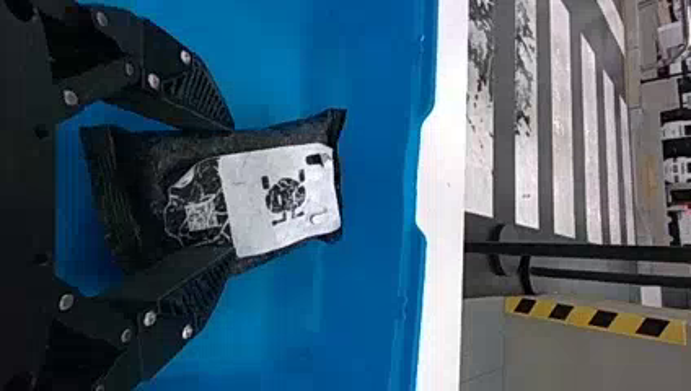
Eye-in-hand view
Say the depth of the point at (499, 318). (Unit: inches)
79.6 inches.
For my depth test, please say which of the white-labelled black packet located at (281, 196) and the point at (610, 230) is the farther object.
The point at (610, 230).
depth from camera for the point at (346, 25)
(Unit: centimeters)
28.5 centimeters.
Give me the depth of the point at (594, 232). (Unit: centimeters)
354.8 centimeters.
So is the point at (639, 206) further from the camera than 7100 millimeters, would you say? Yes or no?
No.
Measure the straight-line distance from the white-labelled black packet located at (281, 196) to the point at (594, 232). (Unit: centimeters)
419.2 centimeters.
